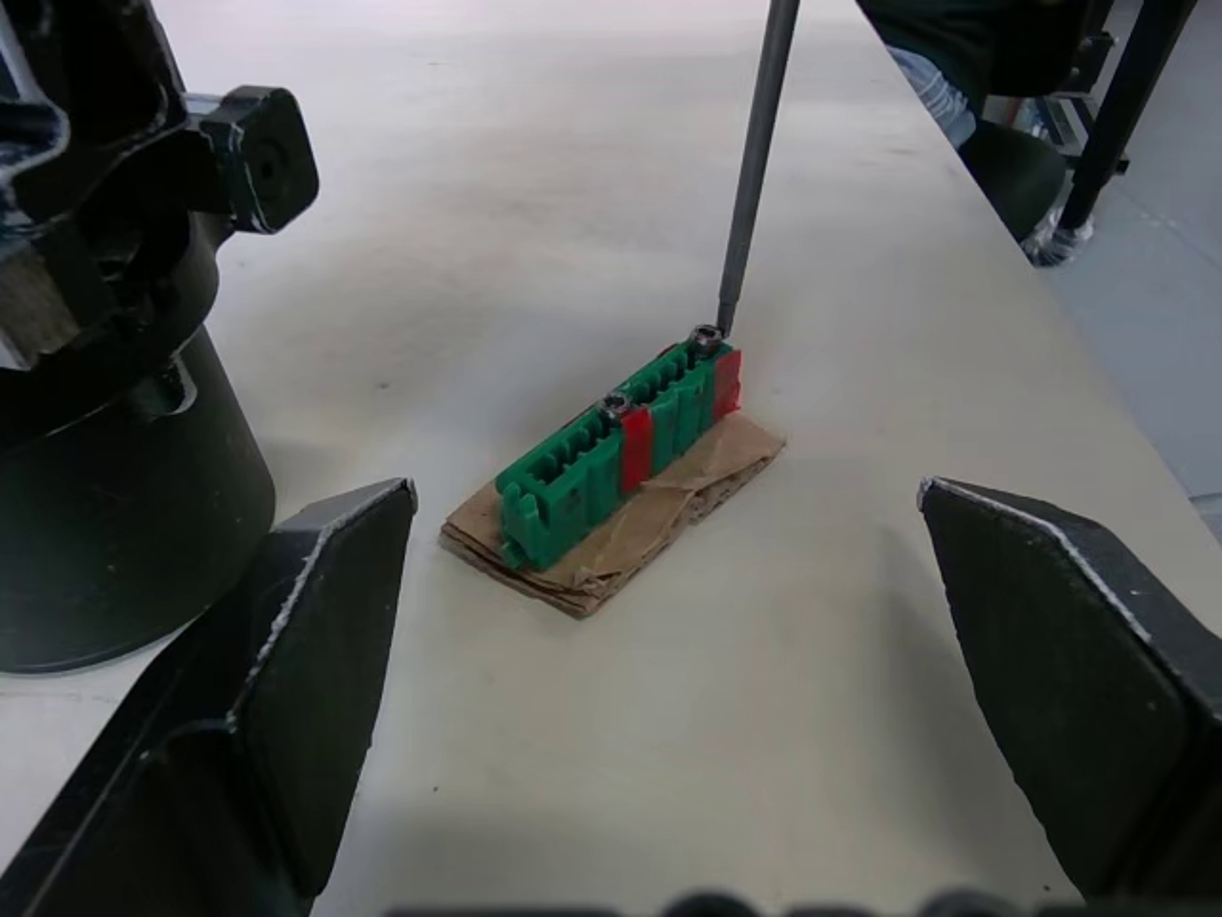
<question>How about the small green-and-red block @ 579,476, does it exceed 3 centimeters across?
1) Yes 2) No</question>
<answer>2</answer>
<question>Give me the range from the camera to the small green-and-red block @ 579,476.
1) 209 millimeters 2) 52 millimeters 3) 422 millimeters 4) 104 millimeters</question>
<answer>4</answer>
